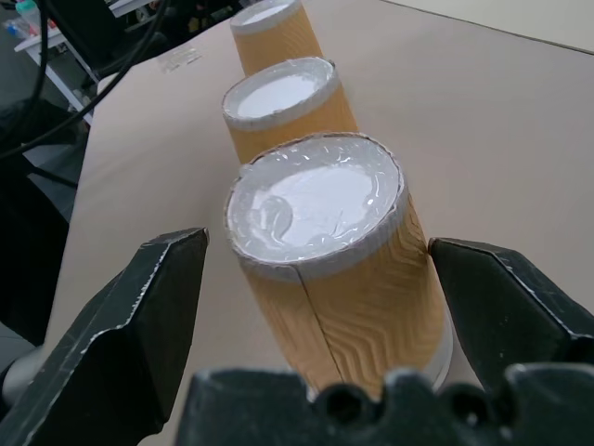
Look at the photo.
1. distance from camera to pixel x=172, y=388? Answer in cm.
It's about 7.0 cm away.
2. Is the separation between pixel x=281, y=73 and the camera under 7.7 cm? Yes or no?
No.
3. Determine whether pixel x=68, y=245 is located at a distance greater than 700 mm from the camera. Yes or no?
No.
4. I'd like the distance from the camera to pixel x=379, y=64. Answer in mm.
Estimated at 339 mm.
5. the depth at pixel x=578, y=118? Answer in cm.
The camera is 21.1 cm from pixel x=578, y=118.
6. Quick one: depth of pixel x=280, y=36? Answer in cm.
It's about 24.8 cm away.
